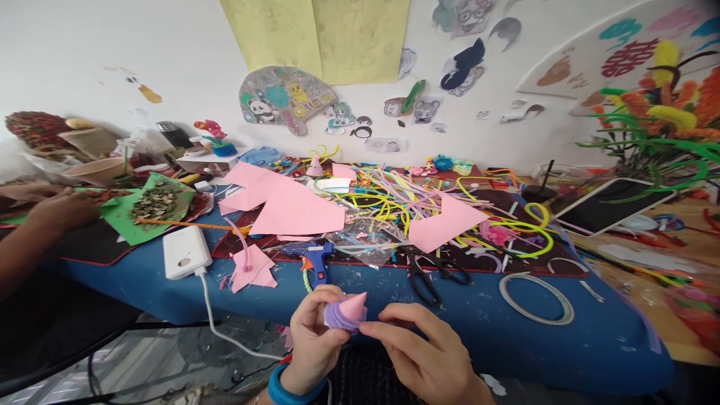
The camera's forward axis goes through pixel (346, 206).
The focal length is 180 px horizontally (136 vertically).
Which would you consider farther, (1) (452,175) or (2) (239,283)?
(1) (452,175)

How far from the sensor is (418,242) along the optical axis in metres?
0.360

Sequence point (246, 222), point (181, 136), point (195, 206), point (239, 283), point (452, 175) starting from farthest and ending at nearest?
point (181, 136)
point (452, 175)
point (195, 206)
point (246, 222)
point (239, 283)

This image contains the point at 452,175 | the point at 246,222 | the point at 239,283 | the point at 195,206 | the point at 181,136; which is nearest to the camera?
the point at 239,283

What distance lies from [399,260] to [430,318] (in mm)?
193

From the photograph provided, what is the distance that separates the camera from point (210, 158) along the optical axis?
66.4 cm

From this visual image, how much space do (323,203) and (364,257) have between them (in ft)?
0.660

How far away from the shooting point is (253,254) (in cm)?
35.6

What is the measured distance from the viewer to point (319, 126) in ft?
1.932

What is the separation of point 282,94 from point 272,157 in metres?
0.252

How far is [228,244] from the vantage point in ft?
1.312

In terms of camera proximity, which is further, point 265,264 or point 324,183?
point 324,183

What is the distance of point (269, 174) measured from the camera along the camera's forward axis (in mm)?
568

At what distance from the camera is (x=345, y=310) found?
16.7 centimetres

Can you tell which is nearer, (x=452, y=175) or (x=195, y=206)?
(x=195, y=206)

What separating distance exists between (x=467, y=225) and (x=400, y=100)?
46.0 centimetres

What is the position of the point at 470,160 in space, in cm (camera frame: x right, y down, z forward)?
(42.0, -20.7, 60.1)

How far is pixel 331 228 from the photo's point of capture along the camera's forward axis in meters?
0.396

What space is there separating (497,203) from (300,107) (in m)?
0.660

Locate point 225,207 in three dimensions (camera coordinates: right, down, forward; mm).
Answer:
(-334, 4, 488)

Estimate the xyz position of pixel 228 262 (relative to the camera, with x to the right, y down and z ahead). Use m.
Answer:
(-0.241, 0.151, 0.364)

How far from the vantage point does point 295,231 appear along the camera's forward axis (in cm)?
39.9

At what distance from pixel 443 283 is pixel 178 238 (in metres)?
0.549
